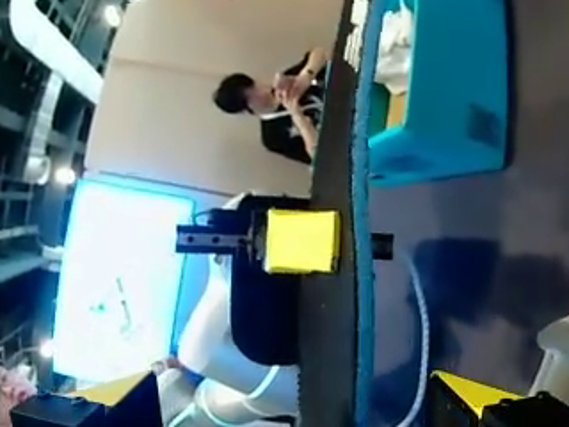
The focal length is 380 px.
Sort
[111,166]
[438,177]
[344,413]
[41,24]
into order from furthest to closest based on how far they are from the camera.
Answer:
[41,24] → [111,166] → [438,177] → [344,413]

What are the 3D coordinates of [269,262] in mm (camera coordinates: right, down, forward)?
(-7, 22, 166)

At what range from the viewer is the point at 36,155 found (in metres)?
4.38

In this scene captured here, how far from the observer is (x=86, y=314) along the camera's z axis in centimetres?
166.0

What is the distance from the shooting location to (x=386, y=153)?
1.485 ft

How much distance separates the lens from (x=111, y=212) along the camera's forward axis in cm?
174.9

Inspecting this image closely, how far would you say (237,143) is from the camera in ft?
6.50

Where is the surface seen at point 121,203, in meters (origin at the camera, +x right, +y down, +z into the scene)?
(-0.819, -0.059, 1.767)

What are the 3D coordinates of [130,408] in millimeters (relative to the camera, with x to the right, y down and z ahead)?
(-42, 52, 85)

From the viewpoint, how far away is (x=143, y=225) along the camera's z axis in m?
1.78

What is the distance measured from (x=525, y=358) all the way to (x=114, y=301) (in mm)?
1812

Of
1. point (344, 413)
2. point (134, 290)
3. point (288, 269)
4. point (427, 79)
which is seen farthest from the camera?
point (134, 290)

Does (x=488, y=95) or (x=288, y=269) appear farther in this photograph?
(x=488, y=95)

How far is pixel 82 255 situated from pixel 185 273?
54.8 centimetres

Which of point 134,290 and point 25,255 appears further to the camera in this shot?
point 25,255

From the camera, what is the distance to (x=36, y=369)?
470.6 cm

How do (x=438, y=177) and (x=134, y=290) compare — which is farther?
(x=134, y=290)

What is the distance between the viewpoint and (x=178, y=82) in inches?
74.98

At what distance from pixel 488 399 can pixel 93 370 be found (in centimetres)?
201.0

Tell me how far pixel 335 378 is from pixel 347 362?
0.01m

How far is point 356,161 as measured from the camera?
4.46 inches

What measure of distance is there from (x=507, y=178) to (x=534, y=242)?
8.8 cm

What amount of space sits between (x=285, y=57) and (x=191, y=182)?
2.849ft
